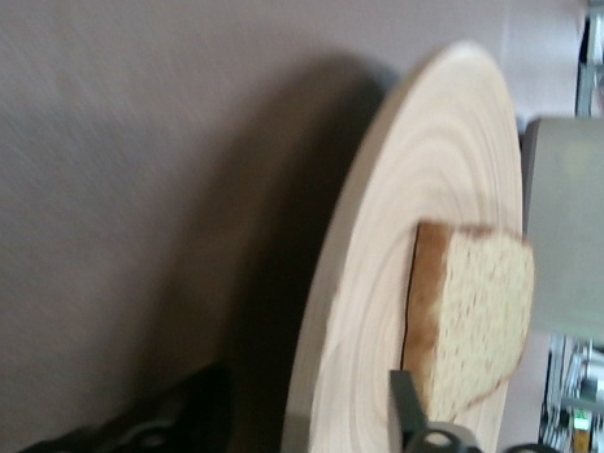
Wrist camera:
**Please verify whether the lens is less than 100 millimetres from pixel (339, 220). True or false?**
false

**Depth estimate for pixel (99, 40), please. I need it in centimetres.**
11.0

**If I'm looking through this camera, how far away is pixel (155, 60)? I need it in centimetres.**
12.3

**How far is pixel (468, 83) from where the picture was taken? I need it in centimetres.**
23.1

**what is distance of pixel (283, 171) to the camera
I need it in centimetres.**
17.1

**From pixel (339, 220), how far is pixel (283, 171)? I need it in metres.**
0.037

